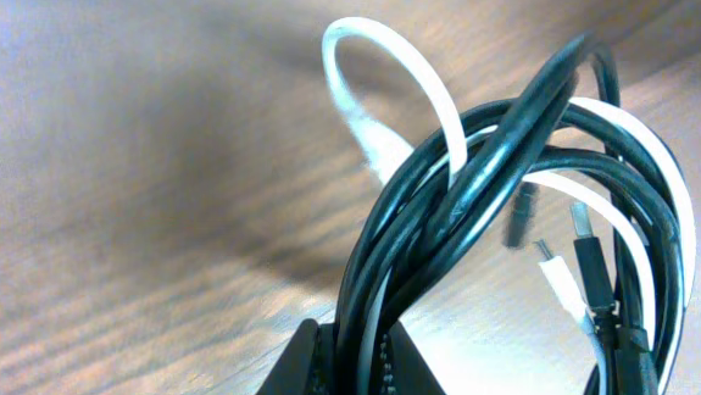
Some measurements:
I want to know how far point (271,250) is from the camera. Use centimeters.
~20.9 cm

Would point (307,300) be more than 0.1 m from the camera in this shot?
Yes

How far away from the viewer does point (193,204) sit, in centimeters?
~20.9 cm

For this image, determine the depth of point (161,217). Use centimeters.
~20.6 cm

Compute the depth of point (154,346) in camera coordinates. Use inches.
~7.6 in

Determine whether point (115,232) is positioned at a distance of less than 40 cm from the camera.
Yes

